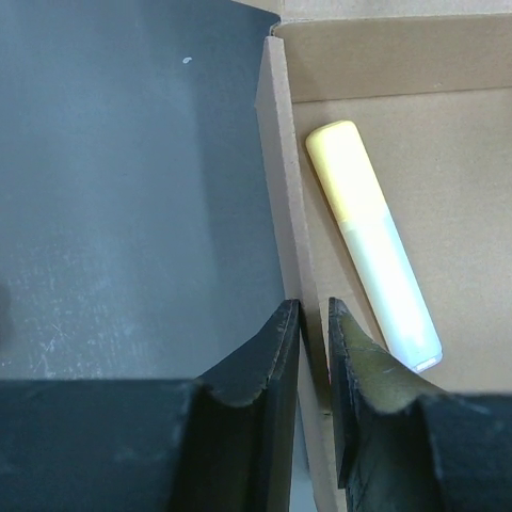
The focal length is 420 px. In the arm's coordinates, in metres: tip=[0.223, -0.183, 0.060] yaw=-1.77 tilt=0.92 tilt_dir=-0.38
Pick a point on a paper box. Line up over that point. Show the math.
Paper box: at (500, 120)
Where the gripper would land: (313, 310)
Gap right in the image ≈ 0.110 m
Gap up in the image ≈ 0.092 m
Image right, in the arm's axes = (cos(yaw), sin(yaw)) = (cos(-1.77), sin(-1.77)) = (-0.198, -0.980)
Image up, in the arm's axes = (-sin(yaw), cos(yaw)) = (0.980, -0.198)
Move = gap right · image right + gap up · image up = 0.110 · (-0.198, -0.980) + 0.092 · (0.980, -0.198) = (0.068, -0.126) m
Goal = tip + move = (0.223, -0.183) + (0.068, -0.126) = (0.291, -0.309) m
Distance to move = √(0.068² + (-0.126)²) = 0.143 m
Lined up already (within 0.02 m)? 0.143 ≥ 0.02, so no
